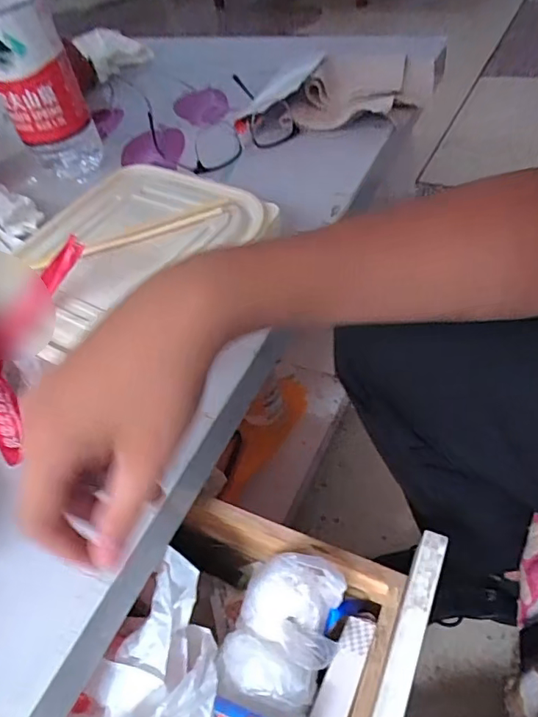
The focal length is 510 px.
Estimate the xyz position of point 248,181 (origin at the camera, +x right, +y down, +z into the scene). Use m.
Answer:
(-0.025, -0.208, 0.631)

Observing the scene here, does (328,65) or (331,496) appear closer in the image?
(328,65)

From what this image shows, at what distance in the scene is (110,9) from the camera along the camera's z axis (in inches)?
93.64

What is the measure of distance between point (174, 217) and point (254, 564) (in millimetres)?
313

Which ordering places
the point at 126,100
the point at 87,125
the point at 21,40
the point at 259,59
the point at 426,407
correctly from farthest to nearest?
the point at 259,59 > the point at 126,100 > the point at 87,125 > the point at 21,40 > the point at 426,407

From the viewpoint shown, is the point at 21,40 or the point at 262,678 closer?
the point at 262,678

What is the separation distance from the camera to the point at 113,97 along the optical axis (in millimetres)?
745

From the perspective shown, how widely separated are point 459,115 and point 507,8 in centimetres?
95.0

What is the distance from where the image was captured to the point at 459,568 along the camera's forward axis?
1.745ft

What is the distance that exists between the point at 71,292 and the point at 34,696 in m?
0.28

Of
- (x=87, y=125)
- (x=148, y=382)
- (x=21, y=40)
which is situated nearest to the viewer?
(x=148, y=382)

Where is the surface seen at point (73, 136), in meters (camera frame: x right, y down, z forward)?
(-0.218, -0.244, 0.591)

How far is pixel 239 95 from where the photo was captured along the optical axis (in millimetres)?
698

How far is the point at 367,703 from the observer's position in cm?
31.6

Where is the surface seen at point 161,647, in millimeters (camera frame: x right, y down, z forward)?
(-72, 195, 326)

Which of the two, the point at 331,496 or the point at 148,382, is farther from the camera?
the point at 331,496

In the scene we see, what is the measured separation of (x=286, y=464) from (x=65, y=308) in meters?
0.45

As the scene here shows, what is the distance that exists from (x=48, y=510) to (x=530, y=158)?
1.61 meters

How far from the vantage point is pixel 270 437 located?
0.75 meters

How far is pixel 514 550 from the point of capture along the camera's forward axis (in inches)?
19.39

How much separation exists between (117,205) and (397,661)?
0.43m

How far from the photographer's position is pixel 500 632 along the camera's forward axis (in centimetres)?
60.0

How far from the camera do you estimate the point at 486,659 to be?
23.20 inches
